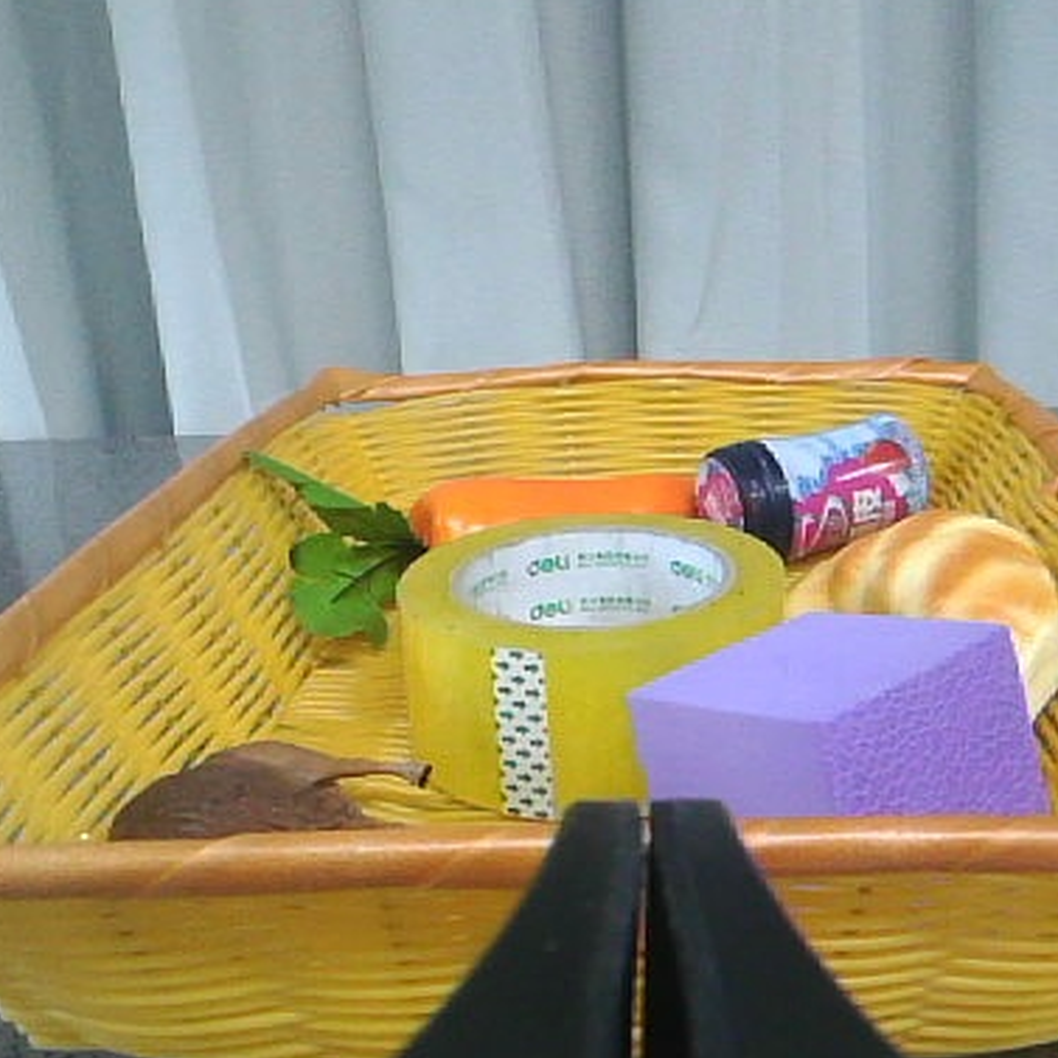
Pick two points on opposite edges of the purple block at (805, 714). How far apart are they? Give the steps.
Real span ≈ 8.1 cm
Opposite edges: (633, 717), (1028, 711)
Span in pixels = √((1028 - 633)² + (717 - 711)²) = 395 px
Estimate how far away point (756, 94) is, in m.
0.682
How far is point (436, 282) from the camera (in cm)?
73.4
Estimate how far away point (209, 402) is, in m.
0.776
